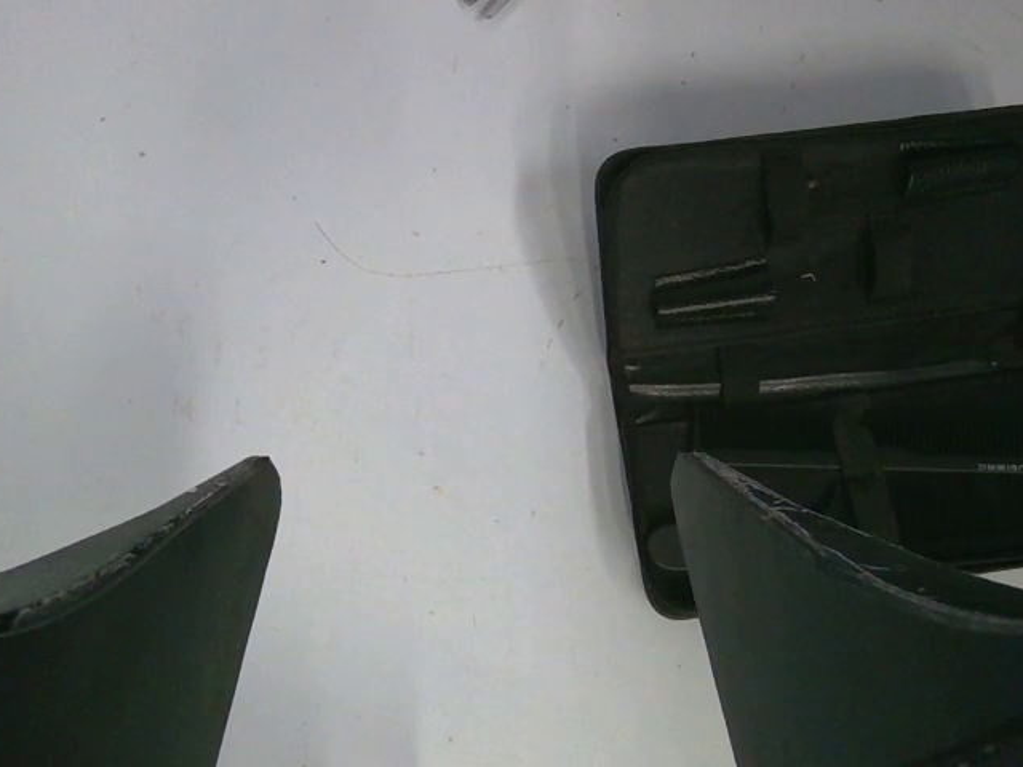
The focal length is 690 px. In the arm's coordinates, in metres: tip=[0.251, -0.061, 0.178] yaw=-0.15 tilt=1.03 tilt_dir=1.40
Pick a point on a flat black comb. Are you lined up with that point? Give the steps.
Flat black comb: at (942, 453)
Going straight down, the gripper lands at: (468, 486)
Gap right in the picture ≈ 0.219 m
Gap up in the picture ≈ 0.014 m
Picture right, in the arm's axes = (cos(yaw), sin(yaw)) = (cos(-0.15), sin(-0.15)) = (0.989, -0.149)
Picture up, in the arm's axes = (-sin(yaw), cos(yaw)) = (0.149, 0.989)
Move = gap right · picture right + gap up · picture up = 0.219 · (0.989, -0.149) + 0.014 · (0.149, 0.989) = (0.219, -0.019) m
Target = tip + move = (0.251, -0.061) + (0.219, -0.019) = (0.470, -0.080) m
Length of the move = √(0.219² + (-0.019)²) = 0.220 m
Lined up (within 0.02 m)? 0.220 ≥ 0.02, so no
